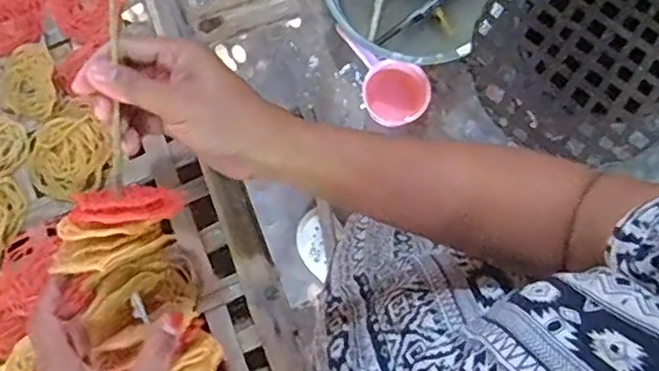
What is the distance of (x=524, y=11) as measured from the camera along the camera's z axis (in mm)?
1187

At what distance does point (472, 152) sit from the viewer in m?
0.42

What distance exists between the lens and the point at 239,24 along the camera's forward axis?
546 millimetres

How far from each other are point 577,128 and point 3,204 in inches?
38.99

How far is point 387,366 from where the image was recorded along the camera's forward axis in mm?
468

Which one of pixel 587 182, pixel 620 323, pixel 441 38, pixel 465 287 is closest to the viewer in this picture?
pixel 620 323

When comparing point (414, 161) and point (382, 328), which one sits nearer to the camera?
point (414, 161)

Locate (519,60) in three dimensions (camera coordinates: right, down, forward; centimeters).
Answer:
(36.7, -24.1, 119.8)

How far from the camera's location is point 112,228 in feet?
1.31

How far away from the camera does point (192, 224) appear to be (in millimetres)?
517

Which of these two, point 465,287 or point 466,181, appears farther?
point 465,287

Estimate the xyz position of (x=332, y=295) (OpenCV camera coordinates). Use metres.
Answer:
(0.004, 0.121, 0.727)

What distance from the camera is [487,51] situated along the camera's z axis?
1.23 meters

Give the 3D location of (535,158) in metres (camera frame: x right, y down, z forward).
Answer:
(0.139, -0.019, 0.426)

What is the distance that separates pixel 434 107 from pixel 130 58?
43.95 inches

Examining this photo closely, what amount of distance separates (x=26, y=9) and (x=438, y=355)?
42.9 centimetres

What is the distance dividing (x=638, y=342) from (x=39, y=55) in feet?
1.57

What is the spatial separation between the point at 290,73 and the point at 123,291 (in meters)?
1.12

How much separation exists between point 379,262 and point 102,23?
0.37 metres

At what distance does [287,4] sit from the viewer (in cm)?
53.4

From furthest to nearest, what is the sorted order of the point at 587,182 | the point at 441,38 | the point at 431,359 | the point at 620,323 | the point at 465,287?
the point at 441,38 > the point at 465,287 > the point at 587,182 > the point at 431,359 > the point at 620,323

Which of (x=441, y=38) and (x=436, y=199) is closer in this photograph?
(x=436, y=199)

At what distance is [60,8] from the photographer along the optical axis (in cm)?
53.3
